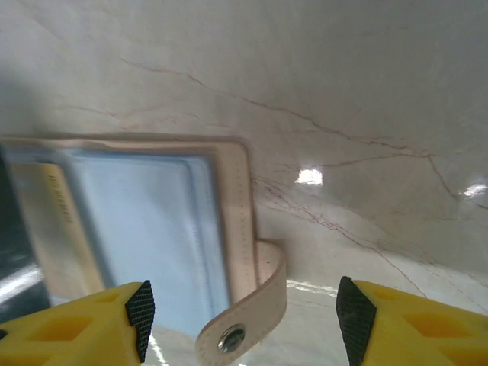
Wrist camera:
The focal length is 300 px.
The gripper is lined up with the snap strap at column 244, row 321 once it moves 0 millimetres to the left and 11 millimetres down.
